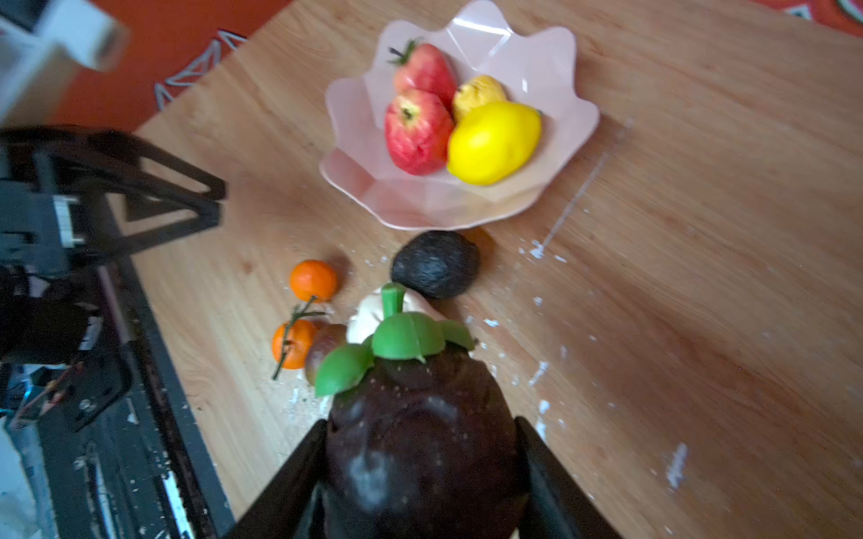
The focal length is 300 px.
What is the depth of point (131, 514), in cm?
28.0
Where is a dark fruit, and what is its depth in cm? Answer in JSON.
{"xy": [411, 411], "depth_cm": 6.9}
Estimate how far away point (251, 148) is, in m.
0.416
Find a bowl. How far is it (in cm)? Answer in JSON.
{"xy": [411, 205], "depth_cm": 30.2}
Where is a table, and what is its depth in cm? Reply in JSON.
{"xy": [700, 280], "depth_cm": 25.0}
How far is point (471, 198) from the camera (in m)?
0.300
